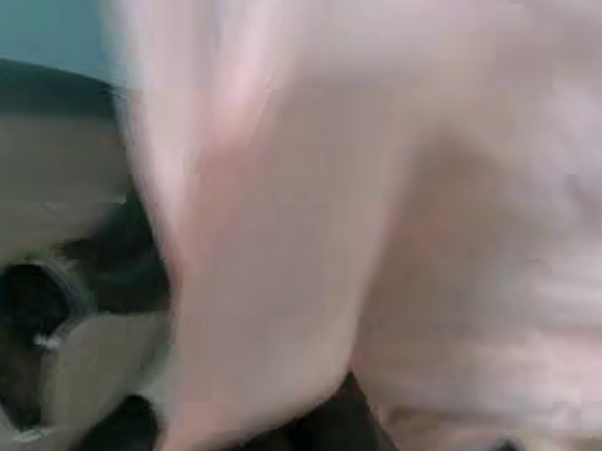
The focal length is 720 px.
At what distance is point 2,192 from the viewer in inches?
9.03

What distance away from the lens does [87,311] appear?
0.290m

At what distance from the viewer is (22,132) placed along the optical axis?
0.754ft

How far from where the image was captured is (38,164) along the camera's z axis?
0.777 ft

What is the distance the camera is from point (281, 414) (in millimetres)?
70

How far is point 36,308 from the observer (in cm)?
28.4

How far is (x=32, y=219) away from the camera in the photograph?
0.243m

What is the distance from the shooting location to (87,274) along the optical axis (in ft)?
0.922

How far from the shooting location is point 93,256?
0.279 meters
